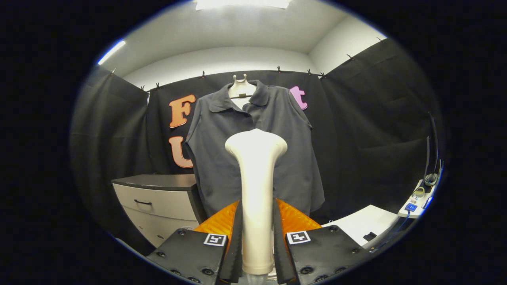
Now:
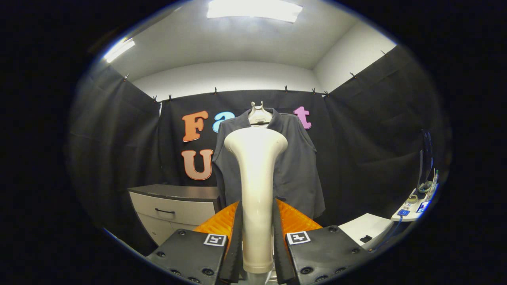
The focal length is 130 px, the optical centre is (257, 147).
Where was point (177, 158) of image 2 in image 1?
[165, 146]
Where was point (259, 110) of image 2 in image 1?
[242, 83]
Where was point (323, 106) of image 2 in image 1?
[319, 87]
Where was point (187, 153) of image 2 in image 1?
[175, 139]
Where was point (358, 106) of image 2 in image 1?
[357, 87]
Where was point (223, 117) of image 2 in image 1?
hidden
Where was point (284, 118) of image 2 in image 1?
[270, 90]
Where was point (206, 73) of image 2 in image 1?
[195, 60]
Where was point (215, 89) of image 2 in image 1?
[203, 73]
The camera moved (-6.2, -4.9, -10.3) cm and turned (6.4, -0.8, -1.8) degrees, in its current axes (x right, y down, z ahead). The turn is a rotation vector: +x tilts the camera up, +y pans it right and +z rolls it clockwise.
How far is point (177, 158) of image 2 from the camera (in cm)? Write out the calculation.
Match in image 1: (165, 146)
Lens distortion: too large to triangulate
Estimated depth ≈ 111.1 cm
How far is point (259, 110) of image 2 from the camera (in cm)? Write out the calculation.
Match in image 1: (242, 83)
Lens distortion: too large to triangulate
Estimated depth ≈ 64.7 cm
